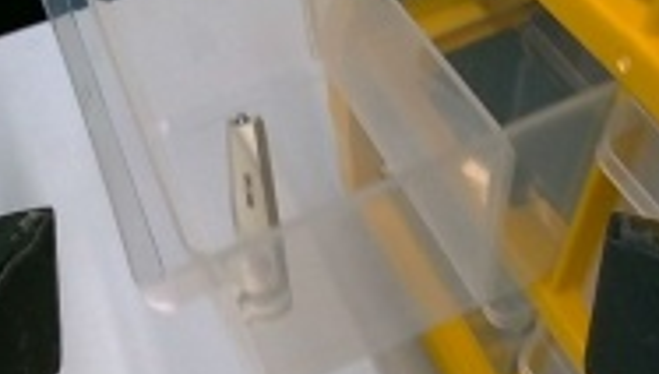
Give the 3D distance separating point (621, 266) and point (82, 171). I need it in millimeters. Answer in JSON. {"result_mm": 372}
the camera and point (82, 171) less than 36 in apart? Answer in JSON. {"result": true}
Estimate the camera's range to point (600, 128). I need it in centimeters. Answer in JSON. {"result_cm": 17}
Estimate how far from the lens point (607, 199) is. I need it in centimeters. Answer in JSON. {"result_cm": 19}
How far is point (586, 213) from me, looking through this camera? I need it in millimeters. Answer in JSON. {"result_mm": 196}
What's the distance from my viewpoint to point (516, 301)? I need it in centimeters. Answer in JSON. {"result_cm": 23}
